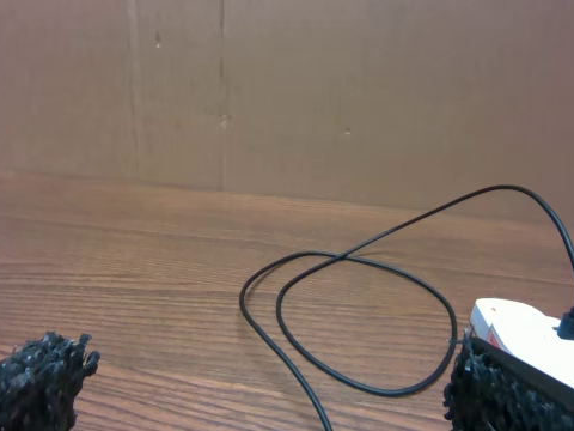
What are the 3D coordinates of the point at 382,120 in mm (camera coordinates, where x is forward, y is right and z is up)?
(567, 137, 138)

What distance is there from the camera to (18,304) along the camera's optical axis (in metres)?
0.36

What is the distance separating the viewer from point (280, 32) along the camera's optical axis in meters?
0.54

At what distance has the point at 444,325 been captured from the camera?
1.236ft

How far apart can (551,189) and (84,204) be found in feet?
2.27

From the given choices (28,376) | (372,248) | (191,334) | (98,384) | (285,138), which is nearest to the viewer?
(28,376)

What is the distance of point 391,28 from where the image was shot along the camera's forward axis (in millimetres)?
518

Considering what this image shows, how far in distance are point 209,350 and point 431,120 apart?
43.5 cm

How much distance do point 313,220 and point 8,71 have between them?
538 millimetres

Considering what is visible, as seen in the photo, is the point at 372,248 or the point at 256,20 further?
the point at 256,20

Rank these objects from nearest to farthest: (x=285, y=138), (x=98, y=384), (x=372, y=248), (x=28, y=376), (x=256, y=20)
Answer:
(x=28, y=376), (x=98, y=384), (x=372, y=248), (x=256, y=20), (x=285, y=138)

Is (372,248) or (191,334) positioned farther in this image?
(372,248)

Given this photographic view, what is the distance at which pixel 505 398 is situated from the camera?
3.07 inches

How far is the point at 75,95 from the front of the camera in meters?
0.60

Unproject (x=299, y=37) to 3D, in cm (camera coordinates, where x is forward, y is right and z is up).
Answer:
(53.5, 1.7, 24.5)

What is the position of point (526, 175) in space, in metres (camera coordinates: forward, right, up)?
(0.577, 0.349, 0.058)

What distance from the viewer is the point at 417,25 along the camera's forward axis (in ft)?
1.69

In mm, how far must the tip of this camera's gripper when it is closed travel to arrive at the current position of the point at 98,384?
262

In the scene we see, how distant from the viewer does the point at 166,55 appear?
22.12 inches

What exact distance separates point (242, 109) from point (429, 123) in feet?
0.90

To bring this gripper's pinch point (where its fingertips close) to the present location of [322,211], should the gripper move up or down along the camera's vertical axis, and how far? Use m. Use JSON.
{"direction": "up", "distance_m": 0.041}

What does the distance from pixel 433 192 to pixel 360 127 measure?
0.496ft

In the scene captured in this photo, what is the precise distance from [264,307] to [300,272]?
73 mm

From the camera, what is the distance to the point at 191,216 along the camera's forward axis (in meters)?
0.55

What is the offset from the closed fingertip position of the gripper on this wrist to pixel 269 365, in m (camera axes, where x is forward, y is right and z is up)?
(0.225, -0.010, -0.089)

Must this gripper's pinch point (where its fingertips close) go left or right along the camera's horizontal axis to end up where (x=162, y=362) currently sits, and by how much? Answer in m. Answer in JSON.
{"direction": "left", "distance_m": 0.099}

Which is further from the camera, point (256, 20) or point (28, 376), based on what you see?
point (256, 20)
